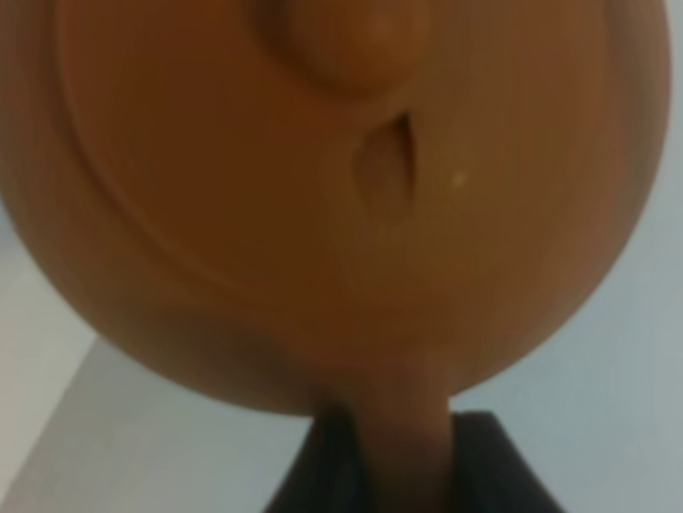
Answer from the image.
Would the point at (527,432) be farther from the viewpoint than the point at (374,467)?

yes

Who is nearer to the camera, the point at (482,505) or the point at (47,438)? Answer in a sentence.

Of the point at (482,505) and the point at (47,438), the lower depth value goes to the point at (482,505).

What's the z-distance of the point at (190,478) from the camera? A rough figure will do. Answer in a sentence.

The point at (190,478) is at a depth of 36 cm.

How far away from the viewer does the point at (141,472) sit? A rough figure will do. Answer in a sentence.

The z-distance from the camera to the point at (141,472) is 36 cm.

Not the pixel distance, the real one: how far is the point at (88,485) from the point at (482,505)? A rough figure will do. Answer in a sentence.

As the crow flies, the point at (88,485) to the point at (482,505) is 29 cm.

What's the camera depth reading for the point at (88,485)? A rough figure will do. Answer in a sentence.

In camera coordinates, the point at (88,485) has a depth of 36 cm.

